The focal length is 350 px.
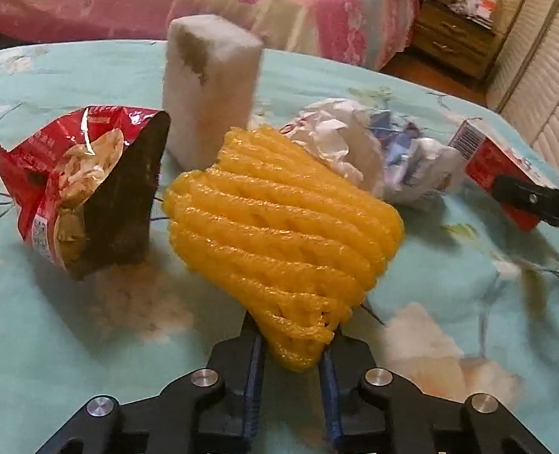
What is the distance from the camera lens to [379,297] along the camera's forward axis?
160 millimetres

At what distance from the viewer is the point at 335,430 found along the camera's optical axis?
6.7cm

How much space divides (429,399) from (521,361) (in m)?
0.12

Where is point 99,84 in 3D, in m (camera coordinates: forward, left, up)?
(0.232, 0.142, 0.110)

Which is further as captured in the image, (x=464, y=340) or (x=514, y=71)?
(x=514, y=71)

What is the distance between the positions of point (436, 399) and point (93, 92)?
0.898ft

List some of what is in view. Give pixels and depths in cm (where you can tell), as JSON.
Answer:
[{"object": "crumpled foil wrapper", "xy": [415, 165], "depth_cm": 18.0}, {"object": "red snack bag", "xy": [84, 188], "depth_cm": 10.2}, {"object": "yellow foam fruit net", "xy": [286, 227]}, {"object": "white foam block", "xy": [210, 92], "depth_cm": 14.4}]

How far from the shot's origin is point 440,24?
5.163ft

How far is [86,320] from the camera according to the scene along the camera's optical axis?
4.79 inches

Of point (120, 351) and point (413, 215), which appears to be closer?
point (120, 351)

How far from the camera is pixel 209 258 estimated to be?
10.2 centimetres

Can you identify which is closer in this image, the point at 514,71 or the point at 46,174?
the point at 46,174

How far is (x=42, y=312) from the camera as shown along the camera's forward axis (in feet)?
0.39

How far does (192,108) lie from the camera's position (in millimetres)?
154

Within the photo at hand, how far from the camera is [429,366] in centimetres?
14.0

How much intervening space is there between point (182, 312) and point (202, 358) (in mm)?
21

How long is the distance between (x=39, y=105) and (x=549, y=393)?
38.2cm

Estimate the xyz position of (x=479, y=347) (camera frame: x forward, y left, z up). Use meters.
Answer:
(0.149, -0.101, -0.062)
